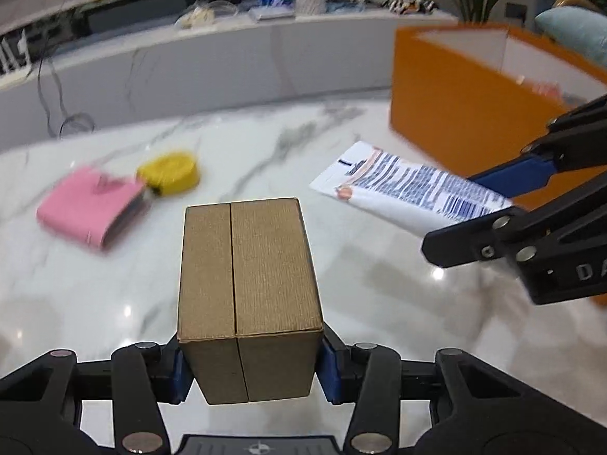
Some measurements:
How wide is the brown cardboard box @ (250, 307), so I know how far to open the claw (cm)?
4.2 cm.
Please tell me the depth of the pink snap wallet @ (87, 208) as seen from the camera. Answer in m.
0.325 m.
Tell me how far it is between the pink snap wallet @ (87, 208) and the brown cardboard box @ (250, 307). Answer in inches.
10.4 in.
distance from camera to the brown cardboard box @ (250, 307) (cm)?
11.3 cm.
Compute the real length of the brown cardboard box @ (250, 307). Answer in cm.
7.5 cm.
